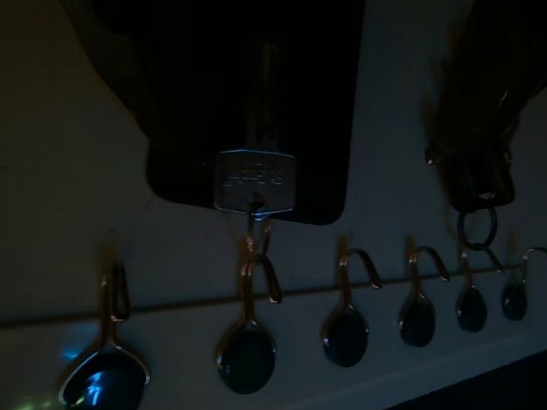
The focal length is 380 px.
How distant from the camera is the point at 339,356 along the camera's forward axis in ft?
0.465

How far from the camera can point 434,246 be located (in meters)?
0.179

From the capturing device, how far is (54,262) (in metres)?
0.102

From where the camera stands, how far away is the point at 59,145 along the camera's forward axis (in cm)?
10.4

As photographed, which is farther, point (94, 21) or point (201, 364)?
point (201, 364)

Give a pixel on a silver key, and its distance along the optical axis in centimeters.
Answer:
(255, 183), 11.5 centimeters

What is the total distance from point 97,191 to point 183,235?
0.090ft

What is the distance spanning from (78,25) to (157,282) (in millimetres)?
73

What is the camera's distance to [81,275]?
0.343 ft

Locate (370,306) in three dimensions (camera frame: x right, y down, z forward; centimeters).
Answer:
(4.0, 4.2, 15.5)

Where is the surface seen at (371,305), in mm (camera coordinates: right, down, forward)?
(41, 42, 155)

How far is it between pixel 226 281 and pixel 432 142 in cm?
7.6

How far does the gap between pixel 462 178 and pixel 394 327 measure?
0.252 ft

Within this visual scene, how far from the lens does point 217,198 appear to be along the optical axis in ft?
0.373

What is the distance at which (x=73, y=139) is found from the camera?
0.105 meters

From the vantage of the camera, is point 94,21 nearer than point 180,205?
Yes

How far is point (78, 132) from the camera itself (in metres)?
0.106

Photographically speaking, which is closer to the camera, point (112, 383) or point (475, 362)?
point (112, 383)
